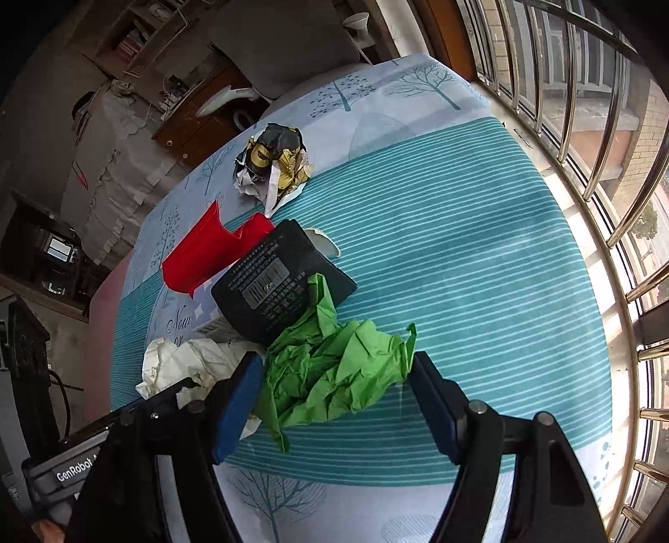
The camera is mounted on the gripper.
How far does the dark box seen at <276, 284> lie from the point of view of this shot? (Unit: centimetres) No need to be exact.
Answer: It's roughly 12 cm from the lens.
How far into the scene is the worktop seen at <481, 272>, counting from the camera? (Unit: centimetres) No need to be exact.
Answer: 12 cm.
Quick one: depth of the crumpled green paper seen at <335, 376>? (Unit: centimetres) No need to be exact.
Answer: About 10 cm from the camera.
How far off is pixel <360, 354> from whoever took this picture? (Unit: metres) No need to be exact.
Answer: Its depth is about 0.10 m.
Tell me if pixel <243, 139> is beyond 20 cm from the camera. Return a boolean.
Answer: true
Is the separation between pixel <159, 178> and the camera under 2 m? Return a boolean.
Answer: true
